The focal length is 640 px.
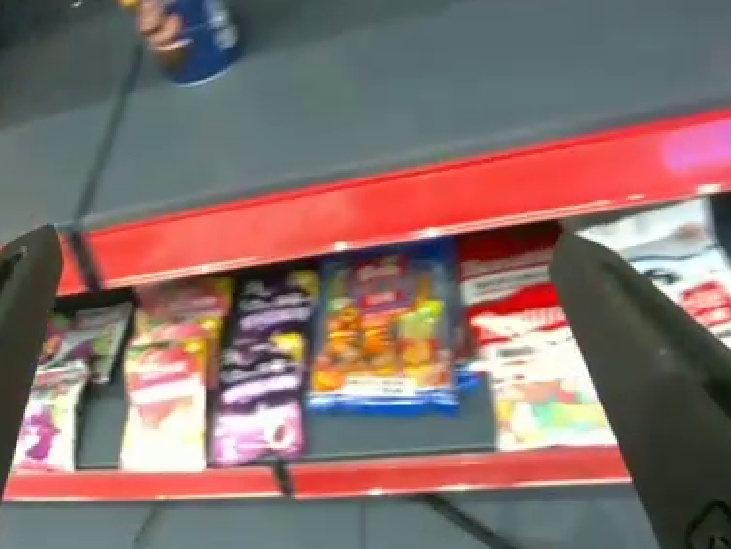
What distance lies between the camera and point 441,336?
71.1cm

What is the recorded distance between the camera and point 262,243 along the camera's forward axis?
37.4 cm

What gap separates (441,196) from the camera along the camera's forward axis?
35.3cm

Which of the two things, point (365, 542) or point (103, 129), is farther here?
point (365, 542)

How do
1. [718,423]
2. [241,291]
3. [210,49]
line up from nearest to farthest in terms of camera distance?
[718,423]
[210,49]
[241,291]

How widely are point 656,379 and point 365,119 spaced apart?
0.296 meters

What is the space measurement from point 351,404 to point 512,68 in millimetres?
417

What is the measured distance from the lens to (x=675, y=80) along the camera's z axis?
0.336m

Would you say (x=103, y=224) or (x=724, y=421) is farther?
(x=103, y=224)

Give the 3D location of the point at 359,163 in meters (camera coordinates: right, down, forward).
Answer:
(-0.005, -0.060, 0.352)

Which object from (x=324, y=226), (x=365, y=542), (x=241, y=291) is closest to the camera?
(x=324, y=226)

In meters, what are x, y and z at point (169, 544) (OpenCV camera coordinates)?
(-0.335, 0.462, 1.042)

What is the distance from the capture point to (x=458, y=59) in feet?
1.280

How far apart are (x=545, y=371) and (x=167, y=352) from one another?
0.436 m

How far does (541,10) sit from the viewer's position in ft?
1.311

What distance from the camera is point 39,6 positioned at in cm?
58.8

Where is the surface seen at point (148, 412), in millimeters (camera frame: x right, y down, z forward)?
(-267, 170, 748)

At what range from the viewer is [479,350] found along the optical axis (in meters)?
0.698

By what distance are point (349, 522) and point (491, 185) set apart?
2.633ft

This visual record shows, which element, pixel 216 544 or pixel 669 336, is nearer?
pixel 669 336

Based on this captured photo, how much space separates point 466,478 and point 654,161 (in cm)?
42.4

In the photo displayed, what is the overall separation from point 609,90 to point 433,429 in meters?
0.422

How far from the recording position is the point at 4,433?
0.089 meters
